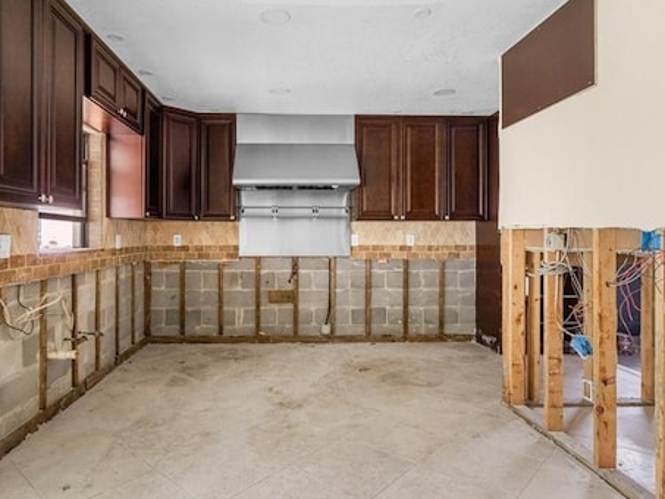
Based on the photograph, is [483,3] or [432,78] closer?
[483,3]

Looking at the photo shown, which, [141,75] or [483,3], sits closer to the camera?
[483,3]

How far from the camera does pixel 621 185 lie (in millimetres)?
1945

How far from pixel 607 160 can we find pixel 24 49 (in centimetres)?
266

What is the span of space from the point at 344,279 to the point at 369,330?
62 cm

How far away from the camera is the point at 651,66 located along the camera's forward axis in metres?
1.77

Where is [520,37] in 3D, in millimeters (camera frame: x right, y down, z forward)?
(1125, -1281, 2611)

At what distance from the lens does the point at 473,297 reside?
15.7ft

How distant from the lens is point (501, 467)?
7.27 feet

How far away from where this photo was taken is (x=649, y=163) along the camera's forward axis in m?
1.79

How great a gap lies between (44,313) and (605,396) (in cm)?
314

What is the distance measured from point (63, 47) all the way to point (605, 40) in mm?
2659

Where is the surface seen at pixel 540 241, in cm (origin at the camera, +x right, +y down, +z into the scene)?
(144, -6, 306)

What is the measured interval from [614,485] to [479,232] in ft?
9.58

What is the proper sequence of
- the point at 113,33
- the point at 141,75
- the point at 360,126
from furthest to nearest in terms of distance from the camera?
the point at 360,126
the point at 141,75
the point at 113,33

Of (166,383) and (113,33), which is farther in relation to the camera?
(166,383)

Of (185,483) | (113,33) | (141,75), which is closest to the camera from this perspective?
(185,483)

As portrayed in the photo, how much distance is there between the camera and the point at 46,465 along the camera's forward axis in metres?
2.06

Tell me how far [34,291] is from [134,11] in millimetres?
1702

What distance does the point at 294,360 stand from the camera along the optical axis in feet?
13.0

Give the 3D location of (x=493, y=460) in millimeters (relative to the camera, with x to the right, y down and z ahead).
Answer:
(827, 1087, 2287)

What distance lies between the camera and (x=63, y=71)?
6.93ft

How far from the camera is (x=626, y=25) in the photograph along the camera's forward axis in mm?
1895
